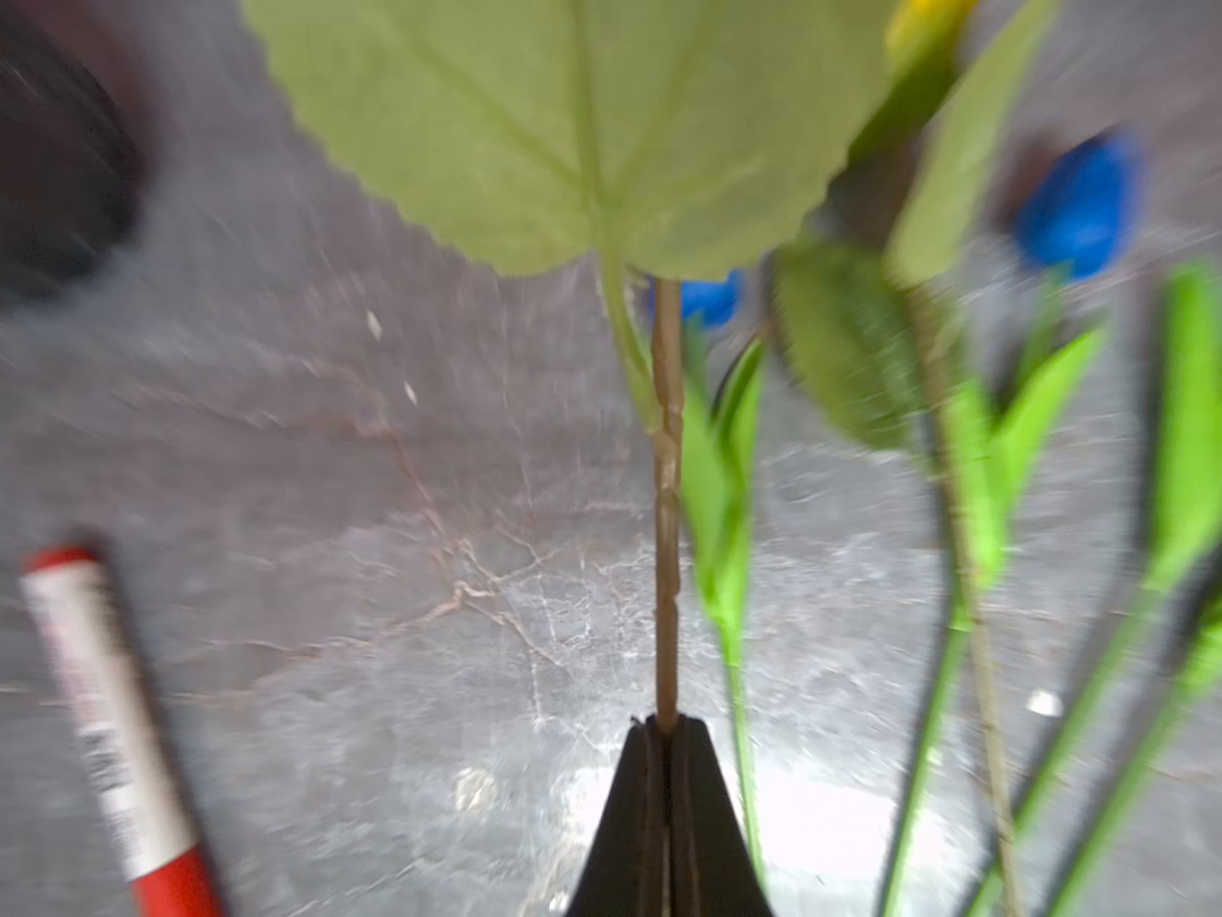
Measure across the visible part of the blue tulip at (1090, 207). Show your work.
Actual span: about 3.4 cm
Opposite edges: (1047, 173), (1127, 237)
Span in the image = sqrt((1127 - 1047)^2 + (237 - 173)^2) = 102 px
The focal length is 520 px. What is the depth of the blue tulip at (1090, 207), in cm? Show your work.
Depth = focal length * actual span / span in the image = 520 * 3.4 / 102 = 17.3 cm
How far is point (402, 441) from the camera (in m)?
0.196
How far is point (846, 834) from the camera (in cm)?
18.8
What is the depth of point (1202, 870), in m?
0.191
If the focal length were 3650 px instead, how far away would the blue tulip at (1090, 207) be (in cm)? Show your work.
Depth = focal length * actual span / span in the image = 3650 * 3.4 / 102 = 121.7 cm
